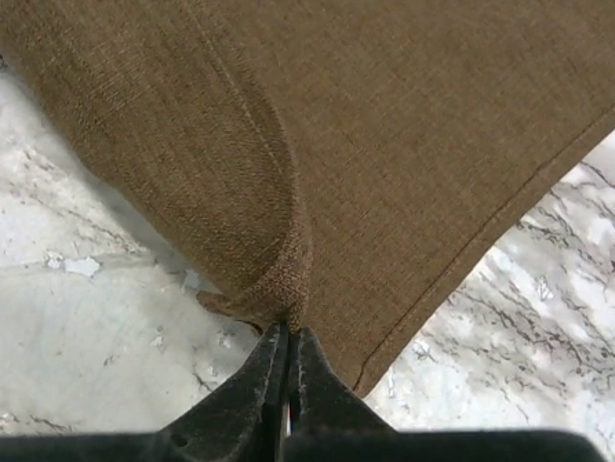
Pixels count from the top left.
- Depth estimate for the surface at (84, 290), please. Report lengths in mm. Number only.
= 208
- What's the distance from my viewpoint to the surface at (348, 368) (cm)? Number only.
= 21.3
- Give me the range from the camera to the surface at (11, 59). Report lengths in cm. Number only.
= 21.2
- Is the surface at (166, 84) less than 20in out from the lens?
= yes
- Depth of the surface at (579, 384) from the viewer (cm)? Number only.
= 24.2
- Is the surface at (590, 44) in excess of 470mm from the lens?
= no
